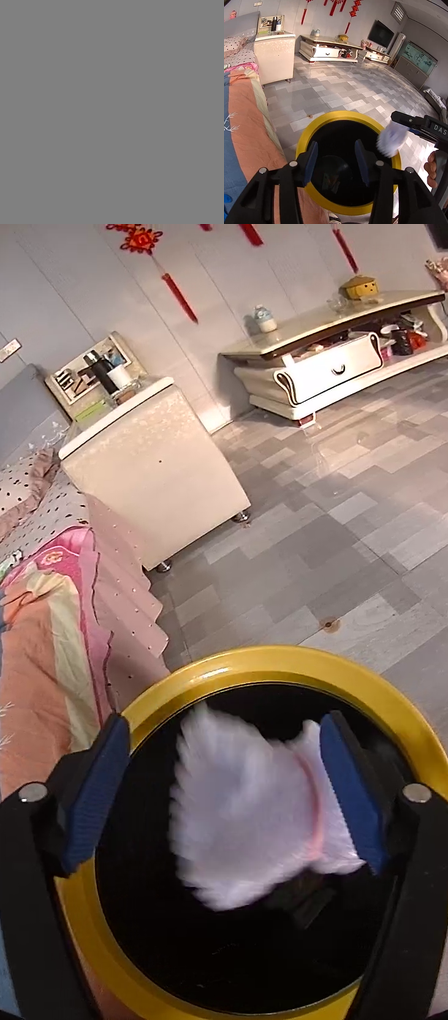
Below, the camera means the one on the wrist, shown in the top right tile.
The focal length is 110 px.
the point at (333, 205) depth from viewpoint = 0.135 m
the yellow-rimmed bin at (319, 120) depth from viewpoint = 0.259 m
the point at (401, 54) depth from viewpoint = 3.550 m
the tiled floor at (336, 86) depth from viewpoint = 1.408 m
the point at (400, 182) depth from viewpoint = 0.057 m
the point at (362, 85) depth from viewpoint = 1.669 m
